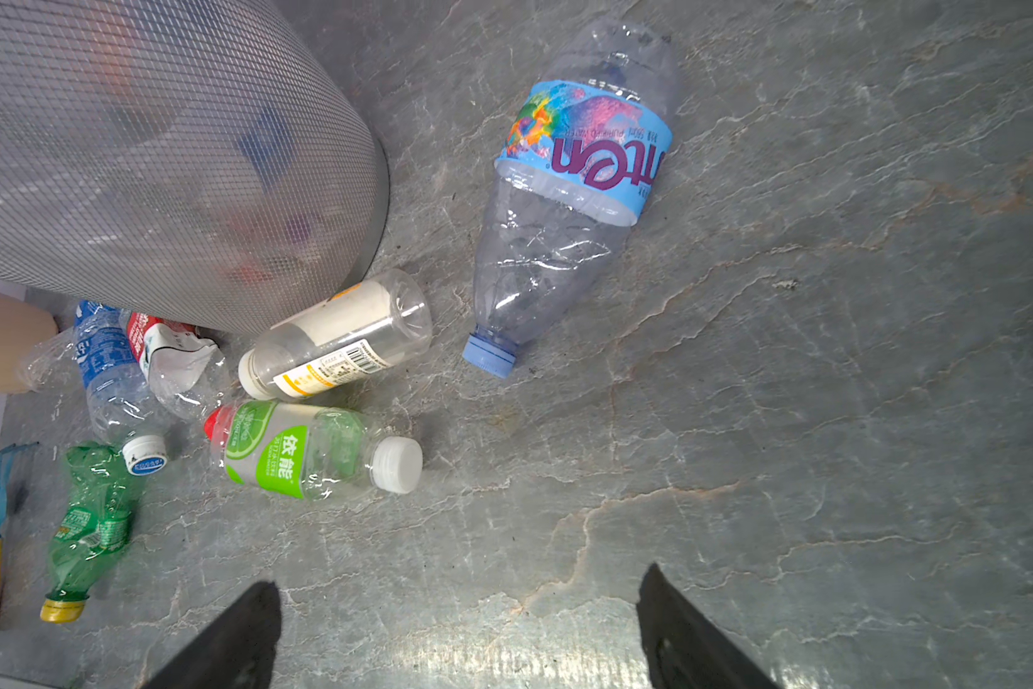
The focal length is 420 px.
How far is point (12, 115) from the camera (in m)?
0.163
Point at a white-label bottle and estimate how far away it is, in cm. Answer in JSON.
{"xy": [338, 343], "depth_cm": 28.1}
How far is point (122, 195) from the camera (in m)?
0.204
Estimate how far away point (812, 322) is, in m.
0.215
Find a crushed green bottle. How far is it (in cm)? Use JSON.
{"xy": [90, 522], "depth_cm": 42.0}
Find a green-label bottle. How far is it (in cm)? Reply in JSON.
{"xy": [306, 450], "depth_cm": 26.9}
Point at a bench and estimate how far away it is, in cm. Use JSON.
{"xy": [828, 457], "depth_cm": 20.3}
